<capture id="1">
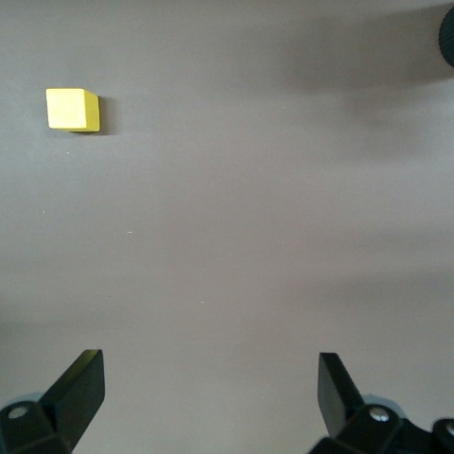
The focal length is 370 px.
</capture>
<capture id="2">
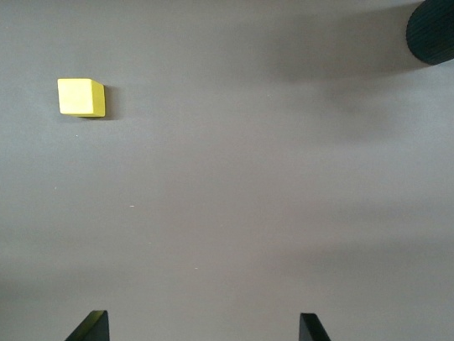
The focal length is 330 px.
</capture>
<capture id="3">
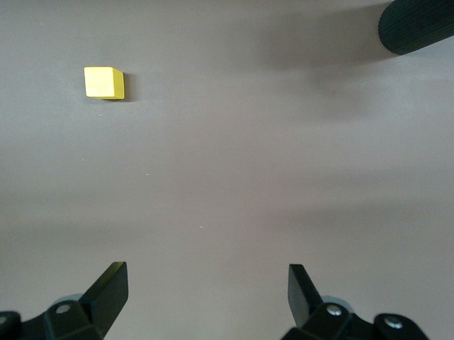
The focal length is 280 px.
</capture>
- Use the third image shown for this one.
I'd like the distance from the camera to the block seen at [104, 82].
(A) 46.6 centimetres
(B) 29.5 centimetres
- A
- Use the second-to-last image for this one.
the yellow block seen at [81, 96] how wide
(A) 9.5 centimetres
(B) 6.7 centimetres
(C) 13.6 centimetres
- B
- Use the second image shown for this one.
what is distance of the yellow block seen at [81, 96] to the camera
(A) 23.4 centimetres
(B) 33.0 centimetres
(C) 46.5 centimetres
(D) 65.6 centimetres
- C
